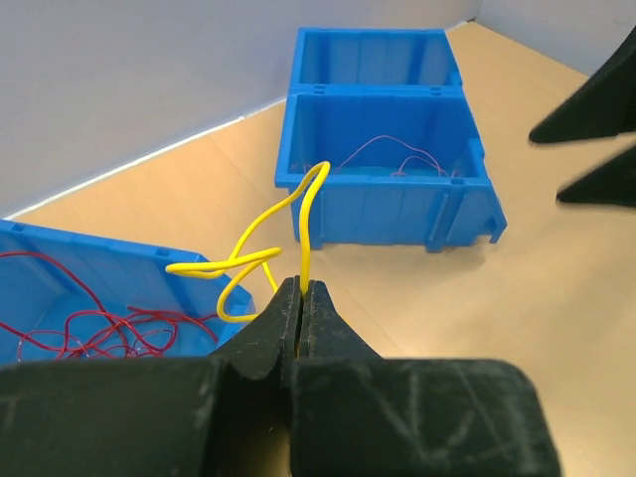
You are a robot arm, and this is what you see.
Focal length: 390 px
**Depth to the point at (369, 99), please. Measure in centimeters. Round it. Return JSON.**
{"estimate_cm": 45}

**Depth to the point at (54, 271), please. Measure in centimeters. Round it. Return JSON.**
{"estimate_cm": 38}

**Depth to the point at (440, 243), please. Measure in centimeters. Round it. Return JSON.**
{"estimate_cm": 43}

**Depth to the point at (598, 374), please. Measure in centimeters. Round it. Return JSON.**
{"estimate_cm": 36}

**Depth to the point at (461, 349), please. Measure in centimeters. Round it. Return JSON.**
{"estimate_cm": 38}

